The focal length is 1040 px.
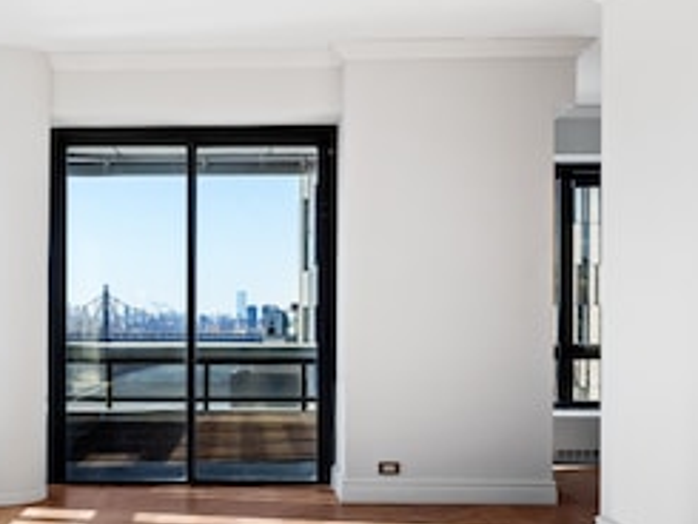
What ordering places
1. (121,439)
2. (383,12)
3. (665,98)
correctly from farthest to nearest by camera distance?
(121,439) → (383,12) → (665,98)

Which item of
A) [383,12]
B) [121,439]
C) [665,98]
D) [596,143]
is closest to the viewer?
[665,98]

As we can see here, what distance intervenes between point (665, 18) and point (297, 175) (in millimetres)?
3214

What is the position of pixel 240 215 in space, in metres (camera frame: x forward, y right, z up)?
(7.77, -0.82, 0.35)

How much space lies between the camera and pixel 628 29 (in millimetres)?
5752

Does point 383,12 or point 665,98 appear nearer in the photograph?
point 665,98

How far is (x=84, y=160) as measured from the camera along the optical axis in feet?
25.1

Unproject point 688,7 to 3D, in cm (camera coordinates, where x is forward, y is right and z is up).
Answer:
(504, 149, 113)

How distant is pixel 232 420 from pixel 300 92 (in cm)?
249

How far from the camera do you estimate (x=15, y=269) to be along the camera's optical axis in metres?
6.79

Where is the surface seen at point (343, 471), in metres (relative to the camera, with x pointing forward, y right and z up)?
(7.18, -0.05, -1.44)

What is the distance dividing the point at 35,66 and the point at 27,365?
2065 millimetres

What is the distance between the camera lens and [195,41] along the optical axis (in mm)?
7058

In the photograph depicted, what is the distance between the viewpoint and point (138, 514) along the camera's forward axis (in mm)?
6439

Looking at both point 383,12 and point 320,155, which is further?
point 320,155

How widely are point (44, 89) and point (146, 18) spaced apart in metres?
1.14

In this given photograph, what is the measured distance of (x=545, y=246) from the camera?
7.30 meters

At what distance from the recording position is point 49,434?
7554mm

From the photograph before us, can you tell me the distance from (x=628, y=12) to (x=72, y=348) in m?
4.40

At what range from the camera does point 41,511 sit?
6.47 metres

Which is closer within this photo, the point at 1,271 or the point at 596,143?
the point at 1,271

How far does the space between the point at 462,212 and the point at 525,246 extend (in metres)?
0.48

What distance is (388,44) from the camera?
23.6 ft
